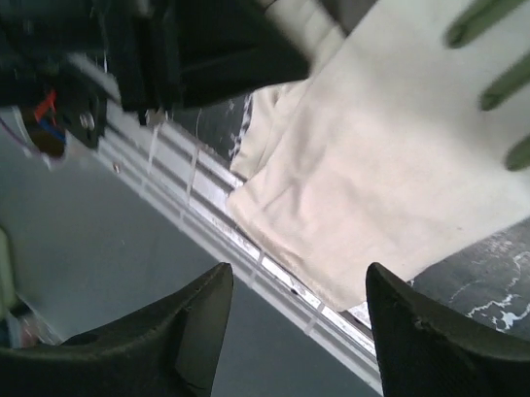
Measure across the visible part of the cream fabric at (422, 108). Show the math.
Actual size ≈ 13.5 cm
Endpoints: (371, 10), (488, 234)
Size in pixels = sqrt((488 - 371)^2 + (234 - 10)^2) = 253 px
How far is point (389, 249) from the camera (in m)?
0.247
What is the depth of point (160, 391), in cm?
7.6
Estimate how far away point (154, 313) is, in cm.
9.2
